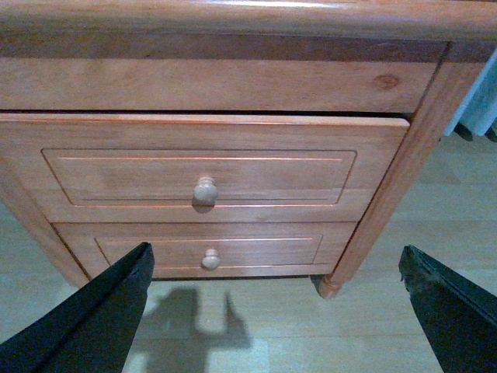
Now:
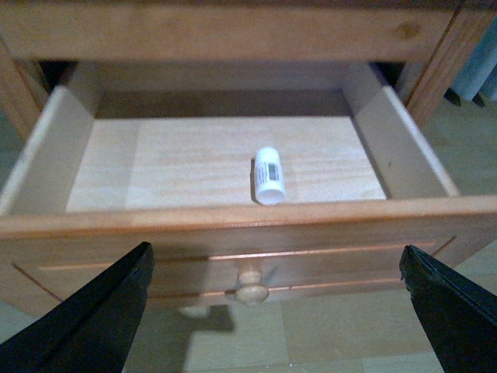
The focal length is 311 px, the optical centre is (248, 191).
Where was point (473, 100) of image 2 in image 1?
[485, 135]
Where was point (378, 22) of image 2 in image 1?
[354, 73]
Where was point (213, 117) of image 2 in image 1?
hidden
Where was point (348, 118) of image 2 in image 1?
hidden
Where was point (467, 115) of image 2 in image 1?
[480, 151]
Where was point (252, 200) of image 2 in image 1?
hidden
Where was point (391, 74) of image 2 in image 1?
hidden
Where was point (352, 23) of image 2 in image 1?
[325, 74]
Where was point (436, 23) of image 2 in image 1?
[419, 74]
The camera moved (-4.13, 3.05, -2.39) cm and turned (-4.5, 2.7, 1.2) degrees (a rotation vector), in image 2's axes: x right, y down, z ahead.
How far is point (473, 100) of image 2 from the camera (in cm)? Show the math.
Match in image 1: (485, 135)
Lens distortion: small
Without the rotation = (485, 135) rotated by (4.5, -2.7, -1.2) degrees = (465, 107)
Parallax in x = 465 - 473 = -8 px, too small to triangulate
Estimated depth ~ 102.7 cm
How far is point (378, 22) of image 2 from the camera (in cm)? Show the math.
Match in image 1: (354, 73)
Lens distortion: small
Without the rotation = (354, 73) rotated by (4.5, -2.7, -1.2) degrees = (338, 44)
Parallax in x = 338 - 378 = -40 px
Pixels from centre = 338 - 248 = 90 px
Depth = (focal length * move right - pixels from centre * move ahead) / parallax = (311 * (-4.13) - 90 * (-2.39)) / (-40) = (-1284.43 - (-215.1)) / (-40) = -1069.33 / (-40) = 26.7 cm
